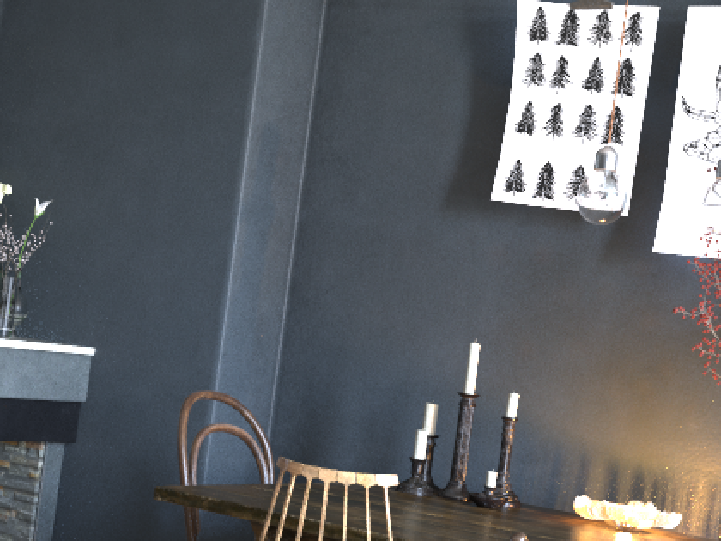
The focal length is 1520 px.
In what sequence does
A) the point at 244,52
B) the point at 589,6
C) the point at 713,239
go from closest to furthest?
1. the point at 713,239
2. the point at 589,6
3. the point at 244,52

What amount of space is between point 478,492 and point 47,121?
6.04 feet

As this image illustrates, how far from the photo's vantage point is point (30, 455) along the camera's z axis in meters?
4.64

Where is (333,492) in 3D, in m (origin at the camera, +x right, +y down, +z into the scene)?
(-0.07, 0.54, 3.70)

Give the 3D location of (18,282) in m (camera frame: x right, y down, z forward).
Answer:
(-1.06, 0.04, 4.65)

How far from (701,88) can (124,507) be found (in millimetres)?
2064

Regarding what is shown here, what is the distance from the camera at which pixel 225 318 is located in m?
4.45

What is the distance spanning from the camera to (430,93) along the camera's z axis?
4.51 m

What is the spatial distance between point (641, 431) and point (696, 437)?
149mm

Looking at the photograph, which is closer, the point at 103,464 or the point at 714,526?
the point at 714,526

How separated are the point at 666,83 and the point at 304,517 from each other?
5.62 feet

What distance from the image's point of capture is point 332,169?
466 cm

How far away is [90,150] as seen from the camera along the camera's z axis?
15.7ft

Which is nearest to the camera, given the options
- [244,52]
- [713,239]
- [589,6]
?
[713,239]

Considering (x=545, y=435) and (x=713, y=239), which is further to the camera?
(x=545, y=435)

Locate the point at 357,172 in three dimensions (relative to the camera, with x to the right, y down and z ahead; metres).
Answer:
(-0.01, -0.29, 4.62)

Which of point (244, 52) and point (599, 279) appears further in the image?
point (244, 52)

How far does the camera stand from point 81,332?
473 cm

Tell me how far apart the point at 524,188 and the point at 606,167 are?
77 centimetres

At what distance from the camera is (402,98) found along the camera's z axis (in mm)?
4560

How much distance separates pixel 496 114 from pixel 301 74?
2.14 ft

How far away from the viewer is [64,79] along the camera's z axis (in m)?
4.87

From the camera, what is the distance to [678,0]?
4.15m
